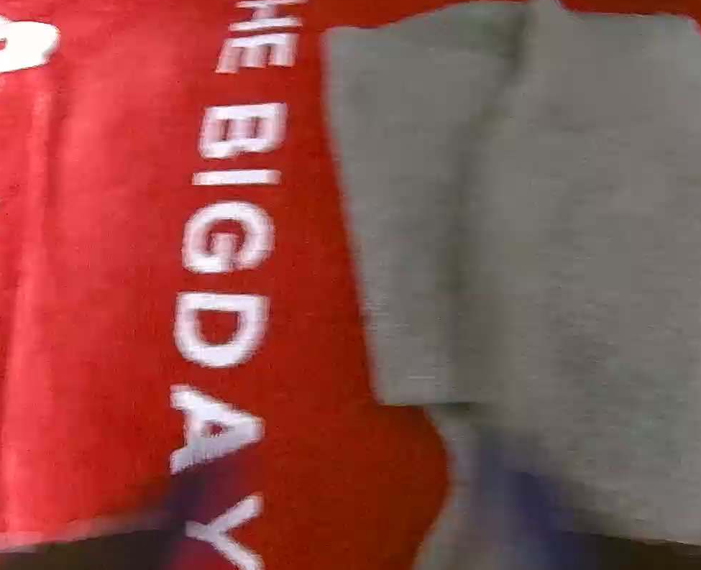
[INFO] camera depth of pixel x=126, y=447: 151mm
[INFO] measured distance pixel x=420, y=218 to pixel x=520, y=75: 81mm
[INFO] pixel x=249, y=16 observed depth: 196mm
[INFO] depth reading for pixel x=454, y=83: 162mm
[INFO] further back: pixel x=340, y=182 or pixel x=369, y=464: pixel x=340, y=182
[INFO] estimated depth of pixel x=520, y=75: 161mm
